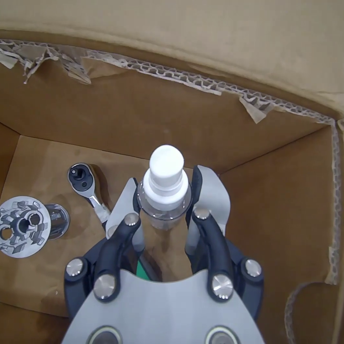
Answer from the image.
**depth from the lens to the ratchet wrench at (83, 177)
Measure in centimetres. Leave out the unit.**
18.8

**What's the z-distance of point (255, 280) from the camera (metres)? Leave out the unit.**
0.063

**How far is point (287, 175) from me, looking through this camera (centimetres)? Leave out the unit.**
12.4

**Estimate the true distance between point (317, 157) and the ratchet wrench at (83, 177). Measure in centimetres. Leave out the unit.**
22.4

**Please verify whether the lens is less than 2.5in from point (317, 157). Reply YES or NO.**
NO.

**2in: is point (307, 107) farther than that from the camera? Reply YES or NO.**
YES.

